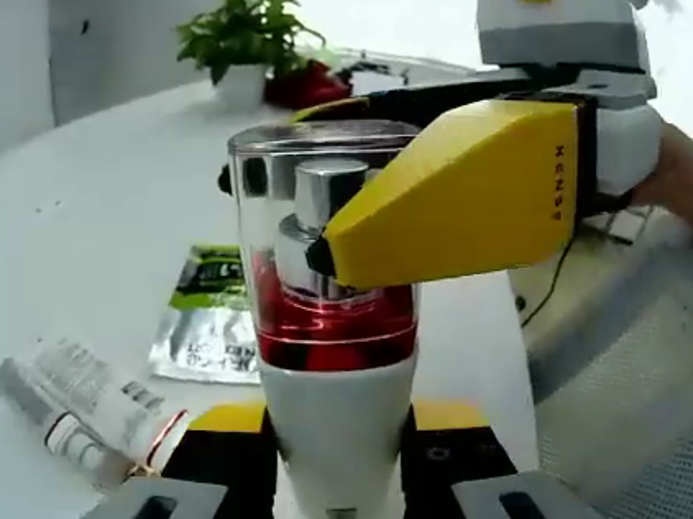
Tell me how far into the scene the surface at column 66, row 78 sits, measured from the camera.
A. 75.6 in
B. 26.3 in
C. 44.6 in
A
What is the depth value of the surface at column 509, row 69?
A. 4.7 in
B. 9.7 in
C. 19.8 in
A
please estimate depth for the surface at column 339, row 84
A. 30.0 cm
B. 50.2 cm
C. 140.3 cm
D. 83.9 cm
D
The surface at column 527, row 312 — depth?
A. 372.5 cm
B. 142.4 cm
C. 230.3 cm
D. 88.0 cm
B
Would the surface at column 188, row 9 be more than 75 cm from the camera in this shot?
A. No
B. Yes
B
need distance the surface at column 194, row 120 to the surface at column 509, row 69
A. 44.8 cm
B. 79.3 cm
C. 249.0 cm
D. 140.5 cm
B
